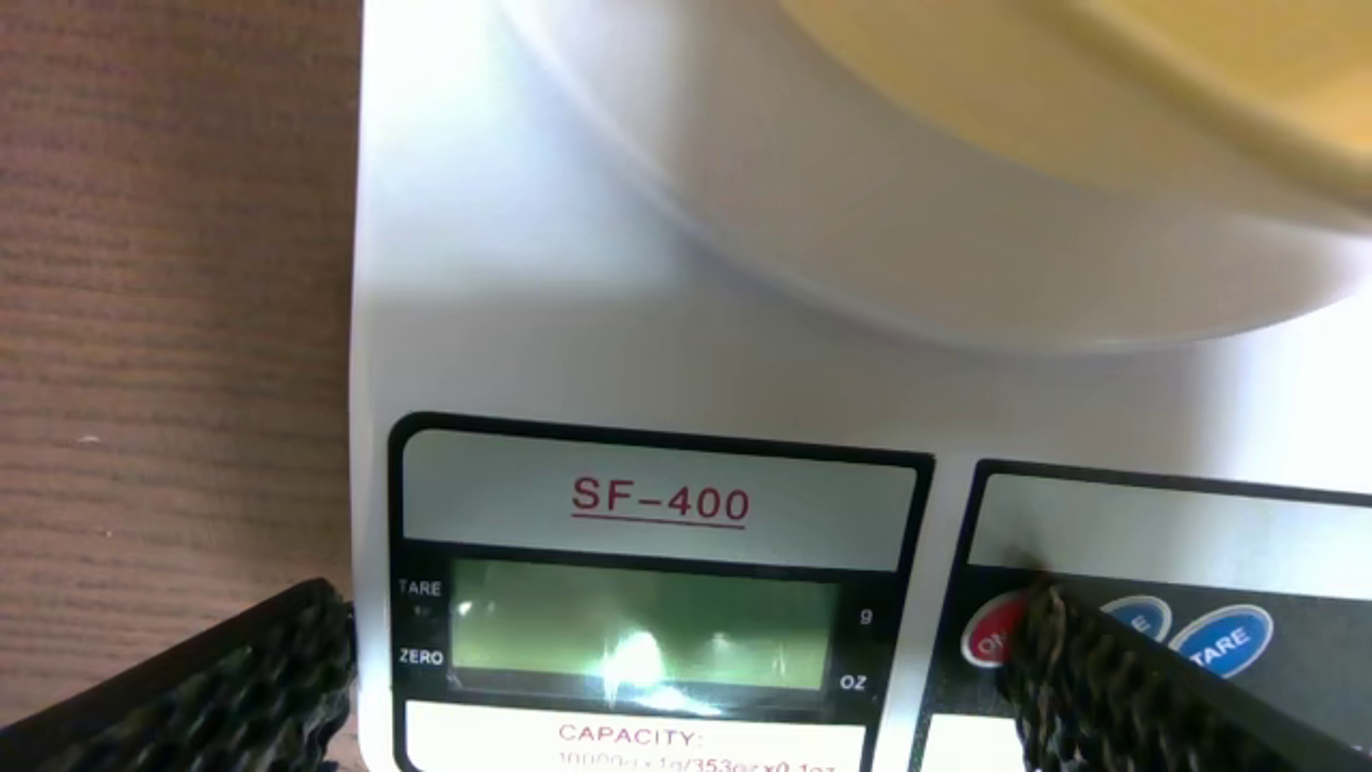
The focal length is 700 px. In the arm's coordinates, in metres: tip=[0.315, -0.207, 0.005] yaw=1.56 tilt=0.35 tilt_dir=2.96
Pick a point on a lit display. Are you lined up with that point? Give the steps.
Lit display: at (646, 631)
Spot straight below the gripper: (684, 632)
Error right in the image ~ -0.005 m
Error up in the image ~ 0.001 m
Image right, in the arm's axes = (cos(yaw), sin(yaw)) = (cos(1.56), sin(1.56)) = (0.011, 1.000)
Image up, in the arm's axes = (-sin(yaw), cos(yaw)) = (-1.000, 0.011)
Move = error right * image right + error up * image up = -0.005 * (0.011, 1.000) + 0.001 * (-1.000, 0.011) = (-0.001, -0.005) m
Target = tip + move = (0.315, -0.207) + (-0.001, -0.005) = (0.314, -0.212) m
Length of the move = sqrt((-0.001)**2 + (-0.005)**2) = 0.005 m
Lined up (within 0.02 m)? 0.005 < 0.02, so yes
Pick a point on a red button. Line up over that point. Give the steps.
Red button: at (991, 631)
Spot straight below the gripper: (684, 632)
Error right in the image ~ 0.042 m
Error up in the image ~ 0.000 m
Image right, in the arm's axes = (cos(yaw), sin(yaw)) = (cos(1.56), sin(1.56)) = (0.011, 1.000)
Image up, in the arm's axes = (-sin(yaw), cos(yaw)) = (-1.000, 0.011)
Move = error right * image right + error up * image up = 0.042 * (0.011, 1.000) + 0.000 * (-1.000, 0.011) = (0.000, 0.042) m
Target = tip + move = (0.315, -0.207) + (0.000, 0.042) = (0.315, -0.165) m
Length of the move = sqrt(0.000**2 + 0.042**2) = 0.042 m
Lined up before the move (within 0.02 m)? 0.042 >= 0.02, so no
